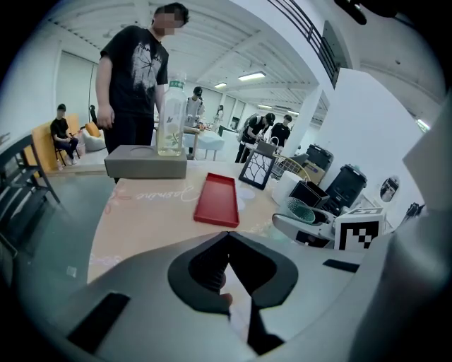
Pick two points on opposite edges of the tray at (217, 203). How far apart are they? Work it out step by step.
Real span ~ 10.5 cm
Edges: (200, 196), (237, 203)
Apparent span = sqrt((237 - 200)**2 + (203 - 196)**2) = 38 px
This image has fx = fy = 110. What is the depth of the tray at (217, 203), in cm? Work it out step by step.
Distance = focal length * real span / apparent span = 110 * 10.5 / 38 = 30.4 cm
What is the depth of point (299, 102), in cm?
317.3
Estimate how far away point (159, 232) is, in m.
0.172
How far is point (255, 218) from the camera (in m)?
0.272
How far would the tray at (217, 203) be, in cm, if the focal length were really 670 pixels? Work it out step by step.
Distance = focal length * real span / apparent span = 670 * 10.5 / 38 = 185.1 cm
